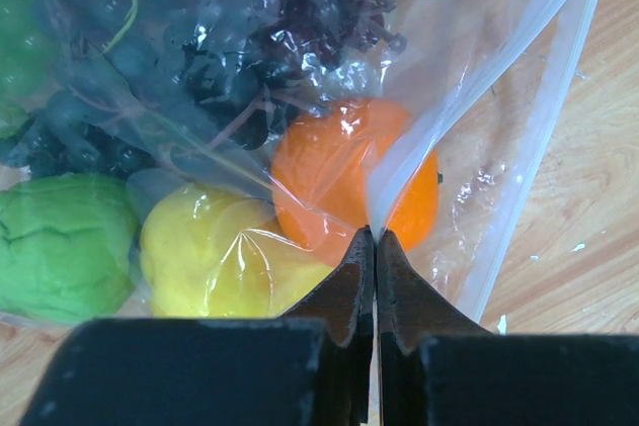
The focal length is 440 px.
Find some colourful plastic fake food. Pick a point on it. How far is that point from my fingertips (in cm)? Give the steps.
Where the fingertips would meet: pixel (376, 238), depth: about 14.9 cm
Colourful plastic fake food: pixel (49, 239), depth: about 16.8 cm
Forward = object depth - fingertip depth = 16.8 - 14.9 = 1.9 cm
Right of the fingertips: about -12.7 cm
Down from the fingertips: about 0.3 cm
Total distance = sqrt(forward^2 + right^2 + down^2) = sqrt(1.9^2 + (-12.7)^2 + 0.3^2) = 12.8 cm
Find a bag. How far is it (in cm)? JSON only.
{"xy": [216, 102], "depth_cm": 16.9}
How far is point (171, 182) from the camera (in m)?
0.181
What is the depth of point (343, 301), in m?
0.085
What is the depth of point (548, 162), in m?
0.235
